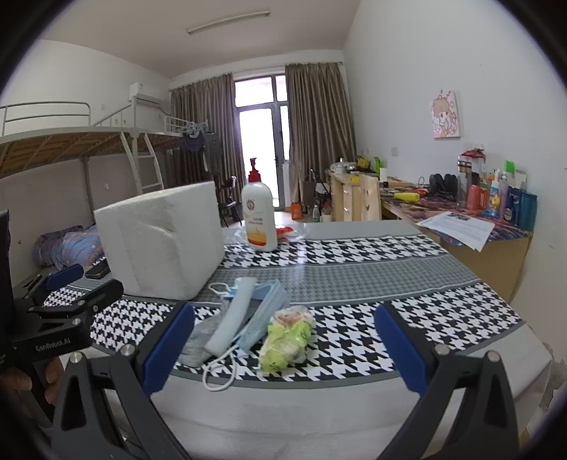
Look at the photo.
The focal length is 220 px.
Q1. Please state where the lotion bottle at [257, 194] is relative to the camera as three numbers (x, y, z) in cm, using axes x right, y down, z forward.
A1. -5.2, -9.1, 41.0

